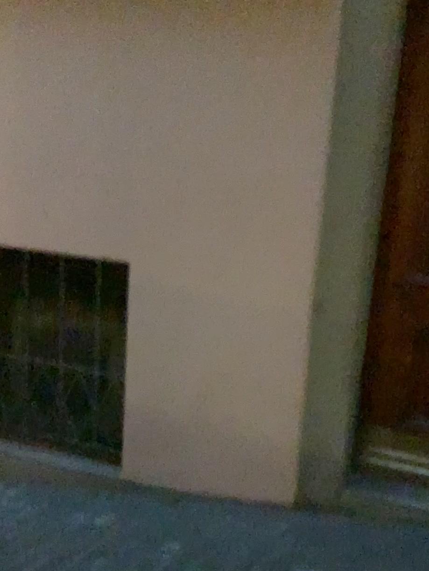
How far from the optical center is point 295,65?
2.77 meters

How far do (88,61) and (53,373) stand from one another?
1.42 meters

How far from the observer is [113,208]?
3.13m

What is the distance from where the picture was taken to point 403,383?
2956 millimetres

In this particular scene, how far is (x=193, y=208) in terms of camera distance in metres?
2.99

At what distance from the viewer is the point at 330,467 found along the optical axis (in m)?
2.92

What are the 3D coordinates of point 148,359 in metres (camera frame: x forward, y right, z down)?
(3.16, -0.28, 0.31)

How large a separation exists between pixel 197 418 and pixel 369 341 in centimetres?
78

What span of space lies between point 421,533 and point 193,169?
1.61 m

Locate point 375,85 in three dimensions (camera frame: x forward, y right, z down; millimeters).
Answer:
(2696, 571, -705)

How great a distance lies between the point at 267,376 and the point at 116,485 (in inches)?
34.4

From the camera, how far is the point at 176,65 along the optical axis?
2.94m

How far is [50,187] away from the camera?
3.24 meters

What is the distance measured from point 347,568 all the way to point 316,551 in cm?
16

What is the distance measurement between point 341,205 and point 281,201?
0.78 feet

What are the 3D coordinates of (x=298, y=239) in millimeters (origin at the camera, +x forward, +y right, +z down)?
(2843, 318, -171)

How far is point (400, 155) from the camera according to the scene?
2857mm

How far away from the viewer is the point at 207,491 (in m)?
3.13
